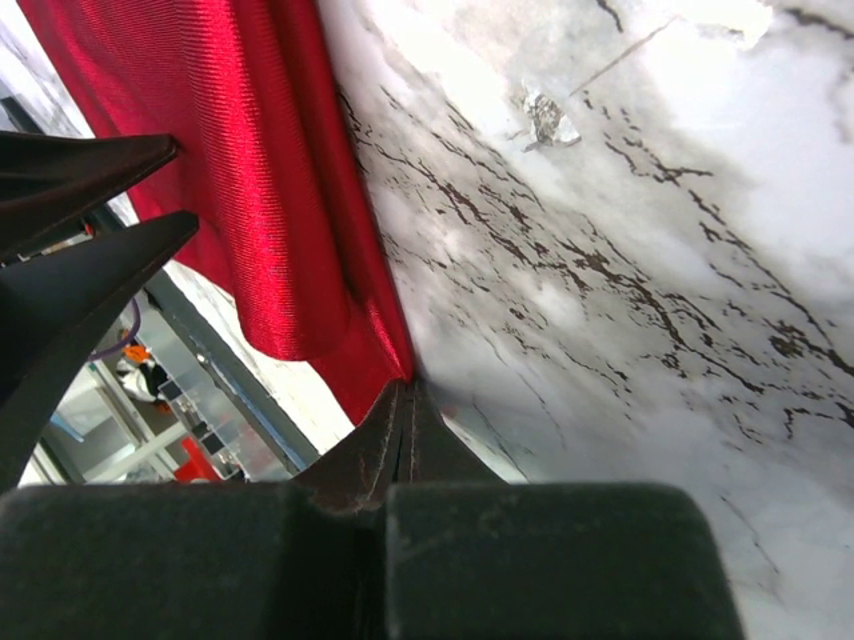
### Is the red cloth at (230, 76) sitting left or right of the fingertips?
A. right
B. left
B. left

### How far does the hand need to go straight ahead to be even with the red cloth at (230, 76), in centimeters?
1.2 centimeters

